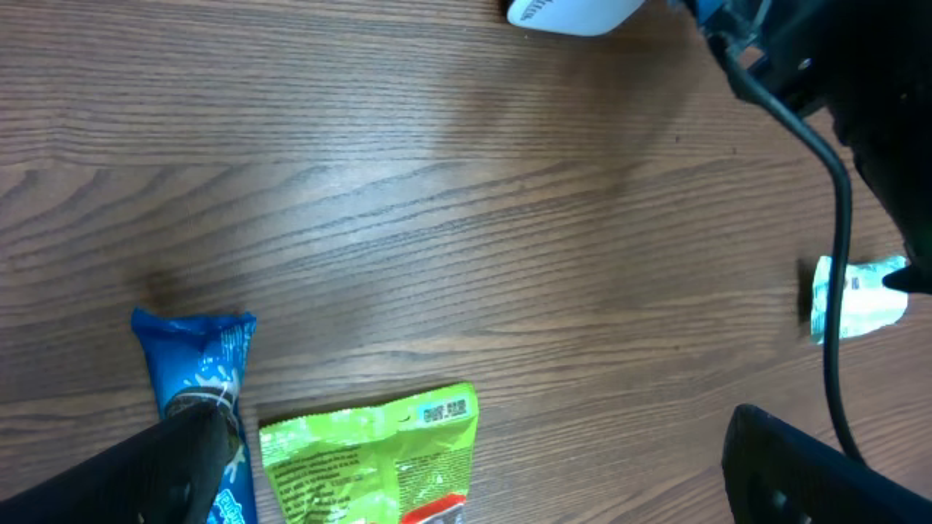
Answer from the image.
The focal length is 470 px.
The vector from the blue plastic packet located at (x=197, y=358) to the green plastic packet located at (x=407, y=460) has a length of 0.146 m.
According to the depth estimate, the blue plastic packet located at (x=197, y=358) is 0.247 m from the camera.
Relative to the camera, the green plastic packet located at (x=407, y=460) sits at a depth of 0.314 m.
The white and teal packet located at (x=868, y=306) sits 0.455 m from the camera.
